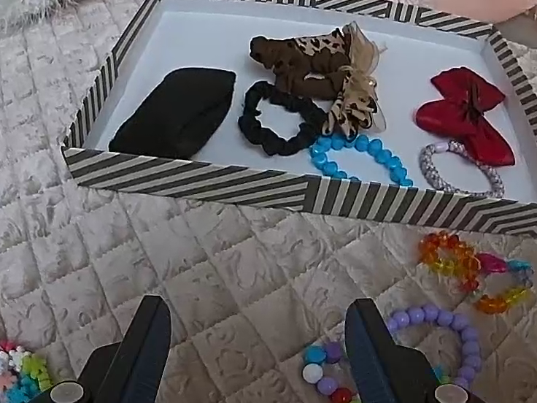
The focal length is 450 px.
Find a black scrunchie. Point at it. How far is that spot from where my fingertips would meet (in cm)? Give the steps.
Where the fingertips would meet: at (254, 322), depth ≈ 13.1 cm
Black scrunchie: at (259, 135), depth ≈ 28.9 cm
Ahead = object depth - fingertip depth = 28.9 - 13.1 = 15.8 cm
Right of the fingertips ≈ 0.3 cm
Down from the fingertips ≈ -7.9 cm
Straight-line distance = √(ahead² + right² + down²) = √(15.8² + 0.3² + (-7.9)²) = 17.7 cm
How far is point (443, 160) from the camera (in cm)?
30.1
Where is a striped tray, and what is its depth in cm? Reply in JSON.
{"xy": [97, 169], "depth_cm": 25.8}
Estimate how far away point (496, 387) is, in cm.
20.3
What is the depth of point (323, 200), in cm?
25.6
